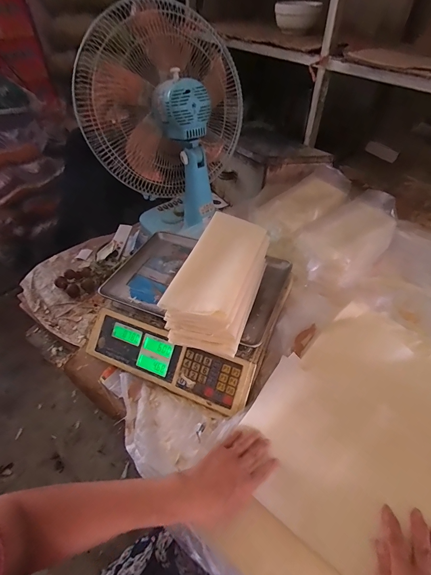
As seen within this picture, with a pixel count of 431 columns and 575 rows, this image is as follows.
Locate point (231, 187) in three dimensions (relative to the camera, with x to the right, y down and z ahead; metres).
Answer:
(0.052, -0.333, 1.013)

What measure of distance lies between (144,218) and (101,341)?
0.455m

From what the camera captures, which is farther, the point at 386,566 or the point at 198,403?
the point at 198,403

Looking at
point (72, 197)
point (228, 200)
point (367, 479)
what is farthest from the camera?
point (72, 197)

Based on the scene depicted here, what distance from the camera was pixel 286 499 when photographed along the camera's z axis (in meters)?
0.432

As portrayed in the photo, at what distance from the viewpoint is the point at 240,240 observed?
22.09 inches

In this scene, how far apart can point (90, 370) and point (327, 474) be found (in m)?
0.471

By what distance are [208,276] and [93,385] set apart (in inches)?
13.42

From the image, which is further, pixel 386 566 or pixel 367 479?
pixel 367 479

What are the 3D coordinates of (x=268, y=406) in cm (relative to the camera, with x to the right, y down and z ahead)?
(8.7, 19.7, 49.9)

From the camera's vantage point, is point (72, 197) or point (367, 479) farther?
point (72, 197)

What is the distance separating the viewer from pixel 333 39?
33.29 inches

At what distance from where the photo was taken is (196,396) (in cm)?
52.6

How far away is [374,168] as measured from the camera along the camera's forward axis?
4.126 ft

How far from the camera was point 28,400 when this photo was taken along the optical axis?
101.2 centimetres

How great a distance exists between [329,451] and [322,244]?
41.6cm

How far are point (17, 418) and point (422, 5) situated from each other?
1788mm

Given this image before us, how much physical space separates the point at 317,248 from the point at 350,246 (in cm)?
7.5

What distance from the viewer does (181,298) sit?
0.472 m

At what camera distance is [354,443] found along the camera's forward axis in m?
0.470

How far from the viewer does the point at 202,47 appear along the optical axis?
2.331 feet

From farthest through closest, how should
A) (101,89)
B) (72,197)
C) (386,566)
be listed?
(72,197) → (101,89) → (386,566)

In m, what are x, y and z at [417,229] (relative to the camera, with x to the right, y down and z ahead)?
(0.586, -0.167, 0.876)
